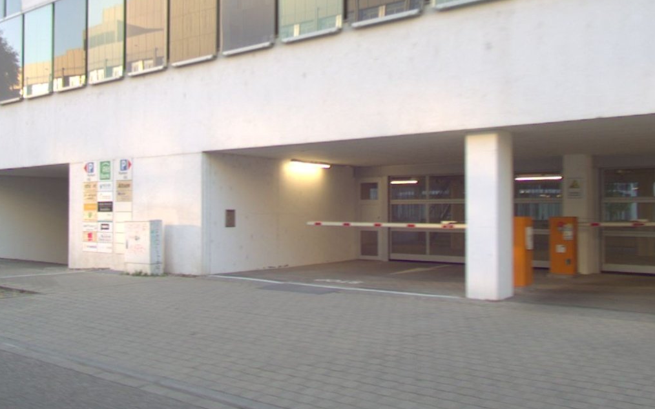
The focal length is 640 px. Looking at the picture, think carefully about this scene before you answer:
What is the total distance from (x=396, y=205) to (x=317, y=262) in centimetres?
245

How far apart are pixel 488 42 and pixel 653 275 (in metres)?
6.51

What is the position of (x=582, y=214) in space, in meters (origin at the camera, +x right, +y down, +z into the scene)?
(4.89, 0.18, 13.28)

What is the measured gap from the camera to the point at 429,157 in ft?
45.6

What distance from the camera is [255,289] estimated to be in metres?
10.2

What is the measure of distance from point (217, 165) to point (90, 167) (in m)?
3.60

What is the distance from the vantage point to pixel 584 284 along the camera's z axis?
441 inches

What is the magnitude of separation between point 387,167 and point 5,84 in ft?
33.2

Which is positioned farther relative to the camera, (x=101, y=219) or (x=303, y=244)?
(x=303, y=244)

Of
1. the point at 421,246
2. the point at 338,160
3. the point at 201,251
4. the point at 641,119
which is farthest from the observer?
the point at 421,246

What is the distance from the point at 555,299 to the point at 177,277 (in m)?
6.43

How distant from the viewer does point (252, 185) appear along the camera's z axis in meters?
13.2

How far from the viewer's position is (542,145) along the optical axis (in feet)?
39.3

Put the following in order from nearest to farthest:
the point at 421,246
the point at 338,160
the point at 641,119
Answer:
the point at 641,119
the point at 338,160
the point at 421,246

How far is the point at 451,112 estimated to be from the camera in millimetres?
9290

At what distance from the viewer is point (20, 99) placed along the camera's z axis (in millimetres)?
15580

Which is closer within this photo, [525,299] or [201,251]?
[525,299]

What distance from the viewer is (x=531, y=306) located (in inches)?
336

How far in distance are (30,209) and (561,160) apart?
15.8 metres

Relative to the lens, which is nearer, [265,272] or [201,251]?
[201,251]

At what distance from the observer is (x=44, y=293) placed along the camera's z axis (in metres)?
9.35

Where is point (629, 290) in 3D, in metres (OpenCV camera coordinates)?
(4.40, 1.23, 10.23)

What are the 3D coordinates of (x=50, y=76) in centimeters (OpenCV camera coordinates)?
(-671, -303, 1487)
